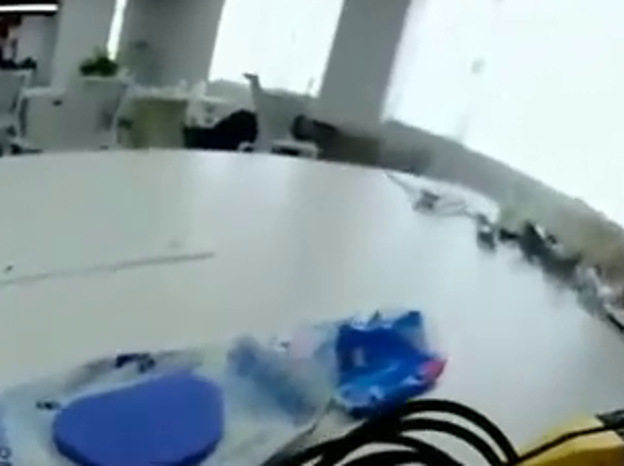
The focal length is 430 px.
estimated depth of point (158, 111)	2.94 m
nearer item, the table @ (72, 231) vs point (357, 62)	the table @ (72, 231)
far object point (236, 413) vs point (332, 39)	point (332, 39)
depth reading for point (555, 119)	2.01 m
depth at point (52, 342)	0.28 m
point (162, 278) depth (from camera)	0.41 m
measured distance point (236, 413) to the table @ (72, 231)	0.35 m
